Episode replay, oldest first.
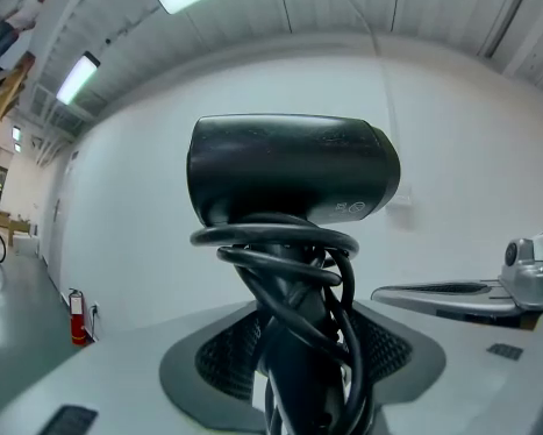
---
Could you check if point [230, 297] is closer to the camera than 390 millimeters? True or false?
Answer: false
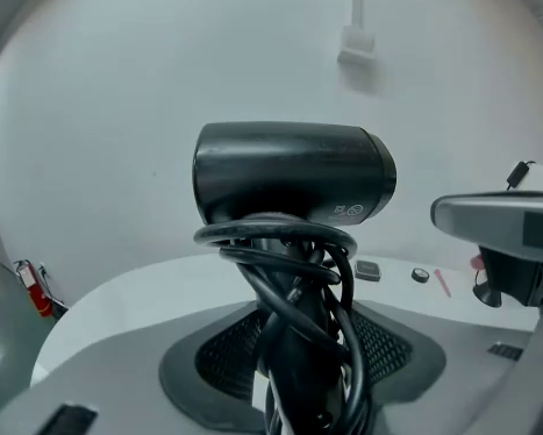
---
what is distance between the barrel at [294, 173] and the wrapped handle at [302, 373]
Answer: around 110 millimeters
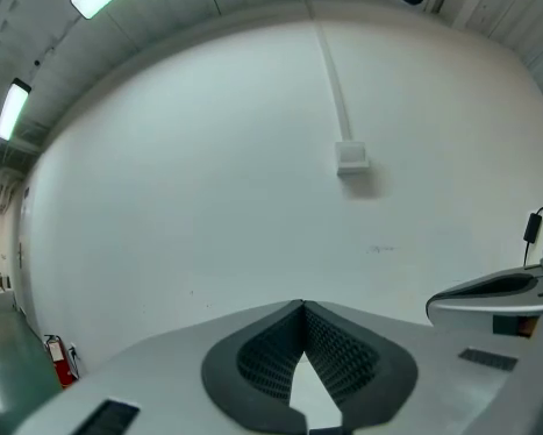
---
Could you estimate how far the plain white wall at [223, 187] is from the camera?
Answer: around 549 millimeters
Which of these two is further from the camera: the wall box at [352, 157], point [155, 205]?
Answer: point [155, 205]
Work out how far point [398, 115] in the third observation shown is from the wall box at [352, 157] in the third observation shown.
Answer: around 273 millimeters
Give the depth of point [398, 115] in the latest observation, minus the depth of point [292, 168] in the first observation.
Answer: 355 millimeters
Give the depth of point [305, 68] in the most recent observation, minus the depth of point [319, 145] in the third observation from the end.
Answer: 459 millimeters
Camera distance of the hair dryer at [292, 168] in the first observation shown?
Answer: around 89 millimeters
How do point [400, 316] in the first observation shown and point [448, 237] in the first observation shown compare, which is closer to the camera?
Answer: point [400, 316] in the first observation shown
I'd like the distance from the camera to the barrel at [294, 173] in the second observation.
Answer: around 90 millimeters
